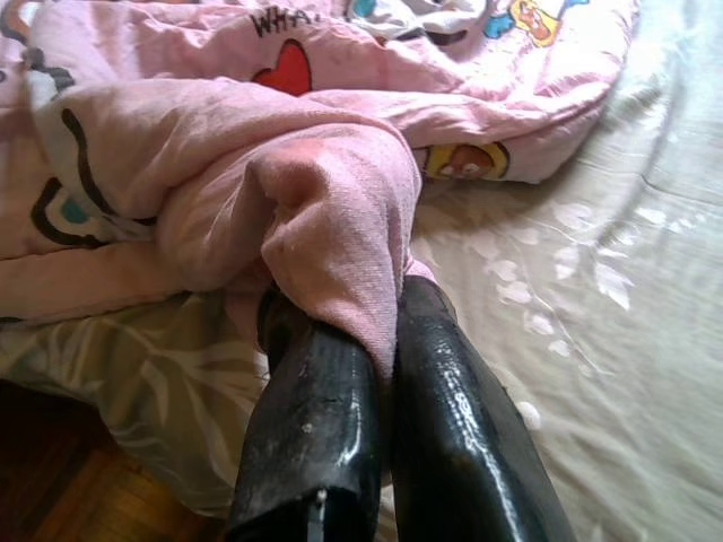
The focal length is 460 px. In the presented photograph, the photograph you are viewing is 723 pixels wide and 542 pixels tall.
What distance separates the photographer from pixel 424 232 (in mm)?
404

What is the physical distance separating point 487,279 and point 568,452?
14.3 cm

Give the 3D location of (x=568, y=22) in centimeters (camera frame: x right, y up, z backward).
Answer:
(24.7, 27.9, -51.6)

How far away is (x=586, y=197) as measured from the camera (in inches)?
17.10

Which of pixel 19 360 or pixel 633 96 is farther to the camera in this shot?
pixel 633 96

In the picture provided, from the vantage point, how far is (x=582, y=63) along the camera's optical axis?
0.459m

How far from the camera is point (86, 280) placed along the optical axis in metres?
0.344

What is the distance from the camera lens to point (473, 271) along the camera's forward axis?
38.8cm

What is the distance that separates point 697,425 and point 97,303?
0.460 m

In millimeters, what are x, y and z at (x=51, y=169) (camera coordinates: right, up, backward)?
(-233, 73, -350)

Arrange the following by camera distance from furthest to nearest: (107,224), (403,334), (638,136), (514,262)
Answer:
(638,136)
(514,262)
(107,224)
(403,334)

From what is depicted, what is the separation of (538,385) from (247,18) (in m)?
0.393

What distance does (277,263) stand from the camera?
2.71 inches

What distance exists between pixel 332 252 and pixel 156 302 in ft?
1.071

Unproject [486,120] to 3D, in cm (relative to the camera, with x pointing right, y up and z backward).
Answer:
(10.9, 12.0, -37.4)

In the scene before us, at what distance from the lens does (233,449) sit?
336 mm

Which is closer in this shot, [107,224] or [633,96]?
[107,224]

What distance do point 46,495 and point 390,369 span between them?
0.987 meters

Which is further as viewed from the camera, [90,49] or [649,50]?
[649,50]

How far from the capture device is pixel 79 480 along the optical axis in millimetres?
801

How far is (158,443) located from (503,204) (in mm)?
360

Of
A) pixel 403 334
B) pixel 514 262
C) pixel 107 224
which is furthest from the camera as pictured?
pixel 514 262

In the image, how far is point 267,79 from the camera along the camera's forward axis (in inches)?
16.73
